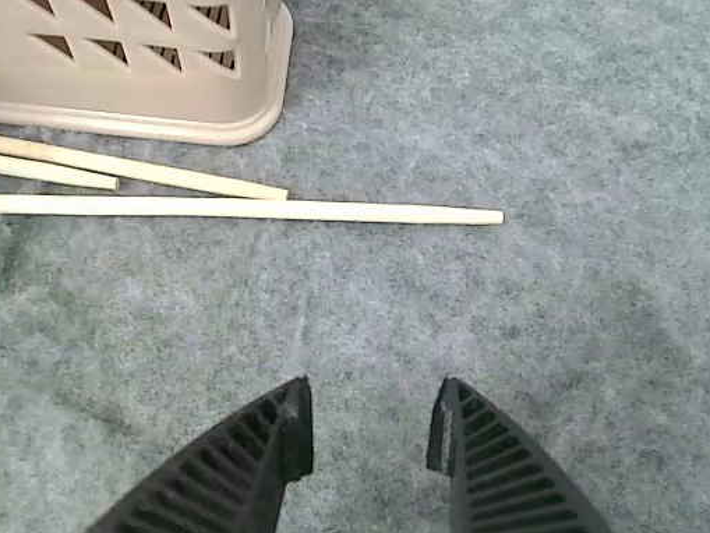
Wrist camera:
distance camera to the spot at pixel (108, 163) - 20.1 cm.
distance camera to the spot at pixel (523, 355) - 18.3 cm.
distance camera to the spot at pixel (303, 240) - 19.5 cm.
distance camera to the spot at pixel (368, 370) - 17.9 cm.
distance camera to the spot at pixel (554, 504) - 9.0 cm.
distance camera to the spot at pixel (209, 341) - 18.0 cm.
